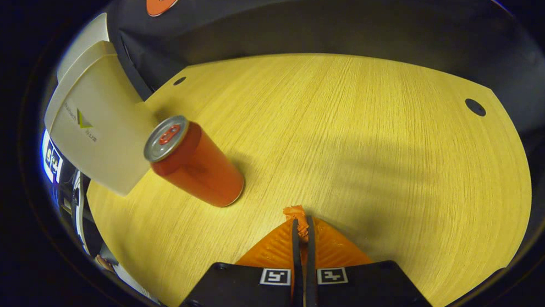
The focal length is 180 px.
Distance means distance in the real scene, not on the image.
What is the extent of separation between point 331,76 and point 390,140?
18.3 centimetres

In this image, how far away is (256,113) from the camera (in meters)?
0.271

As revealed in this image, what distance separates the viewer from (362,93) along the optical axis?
0.238m

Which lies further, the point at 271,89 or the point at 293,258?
the point at 271,89

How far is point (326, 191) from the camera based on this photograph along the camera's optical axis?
0.558ft

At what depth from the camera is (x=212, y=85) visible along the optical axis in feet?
1.251

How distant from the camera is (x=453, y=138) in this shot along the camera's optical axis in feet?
0.475

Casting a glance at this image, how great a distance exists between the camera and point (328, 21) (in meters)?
0.254

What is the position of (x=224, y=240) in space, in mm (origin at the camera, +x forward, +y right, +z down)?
(169, -58, 108)

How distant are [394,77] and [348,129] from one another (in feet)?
0.616

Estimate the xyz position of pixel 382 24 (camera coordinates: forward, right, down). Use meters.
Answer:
(0.202, 0.200, -0.292)

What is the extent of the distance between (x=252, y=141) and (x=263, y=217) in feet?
0.376

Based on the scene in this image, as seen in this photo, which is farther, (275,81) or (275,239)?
(275,81)

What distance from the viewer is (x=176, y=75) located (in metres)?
0.568

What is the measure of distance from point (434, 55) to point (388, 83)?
0.177m

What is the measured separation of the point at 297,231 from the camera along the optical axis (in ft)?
0.396

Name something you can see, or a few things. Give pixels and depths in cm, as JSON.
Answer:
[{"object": "crumpled orange paper", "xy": [297, 214], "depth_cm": 14.5}, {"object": "red pop can", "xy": [194, 162], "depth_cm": 13.3}, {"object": "wooden table", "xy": [367, 131], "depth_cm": 19.7}]

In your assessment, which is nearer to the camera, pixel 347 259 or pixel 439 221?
pixel 347 259
